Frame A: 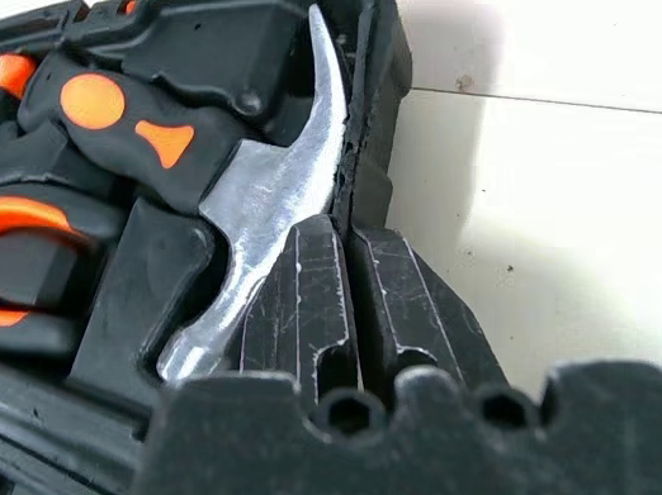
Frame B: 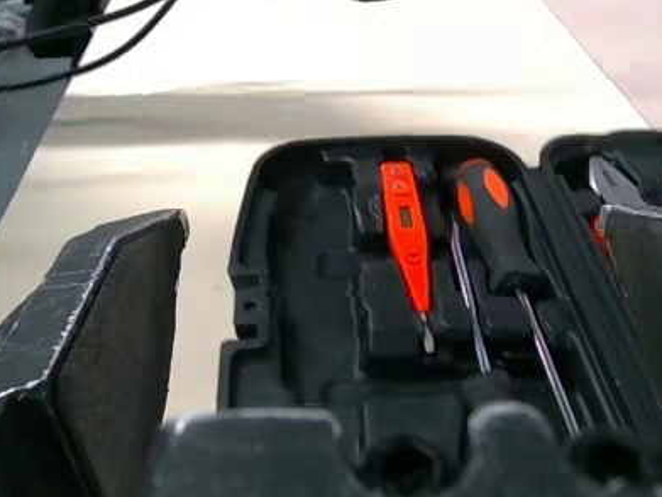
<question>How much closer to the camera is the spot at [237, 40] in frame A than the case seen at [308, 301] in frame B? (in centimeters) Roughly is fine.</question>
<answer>14 centimetres.</answer>
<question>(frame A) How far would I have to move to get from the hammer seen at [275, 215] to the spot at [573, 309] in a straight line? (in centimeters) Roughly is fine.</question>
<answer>7 centimetres.</answer>
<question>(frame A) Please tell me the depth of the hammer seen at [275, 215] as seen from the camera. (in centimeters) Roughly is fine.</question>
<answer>12 centimetres.</answer>
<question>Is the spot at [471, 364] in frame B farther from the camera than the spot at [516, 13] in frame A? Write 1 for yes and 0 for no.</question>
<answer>1</answer>
